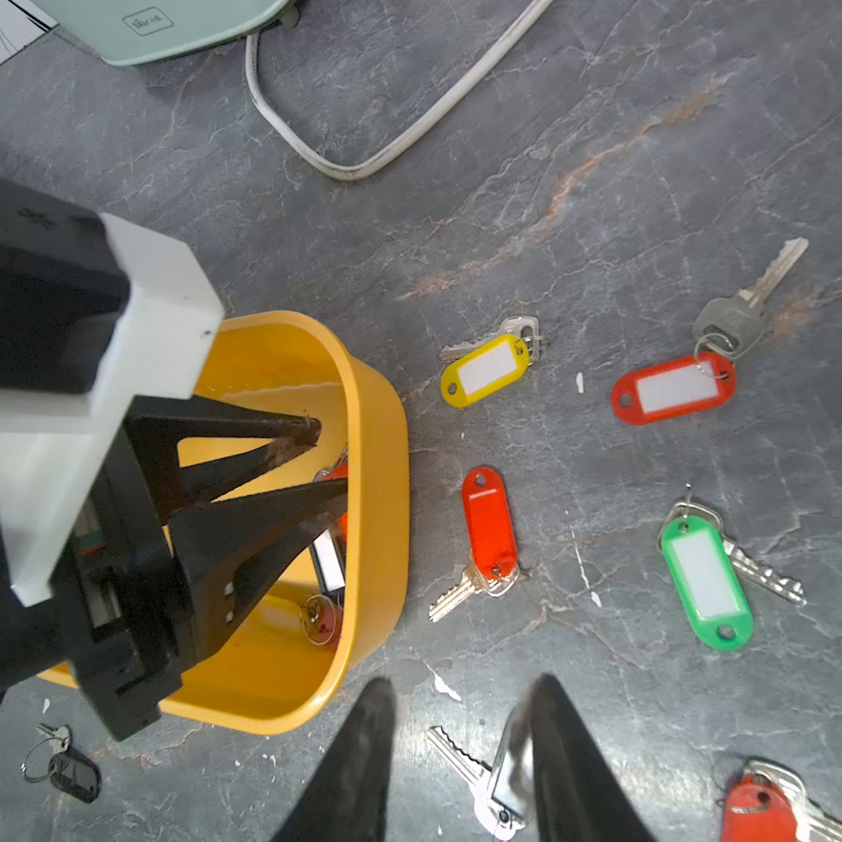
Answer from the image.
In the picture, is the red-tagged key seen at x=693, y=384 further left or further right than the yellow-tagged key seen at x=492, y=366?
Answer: Right.
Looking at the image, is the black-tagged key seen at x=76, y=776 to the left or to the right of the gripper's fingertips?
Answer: Left.
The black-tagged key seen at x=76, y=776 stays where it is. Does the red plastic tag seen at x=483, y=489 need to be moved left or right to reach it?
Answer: Left.
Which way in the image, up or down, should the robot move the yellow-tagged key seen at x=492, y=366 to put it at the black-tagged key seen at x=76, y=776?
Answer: Down.
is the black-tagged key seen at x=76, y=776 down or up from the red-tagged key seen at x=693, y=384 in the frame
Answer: Down.
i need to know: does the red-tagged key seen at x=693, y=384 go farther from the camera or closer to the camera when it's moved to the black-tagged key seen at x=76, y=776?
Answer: Farther.
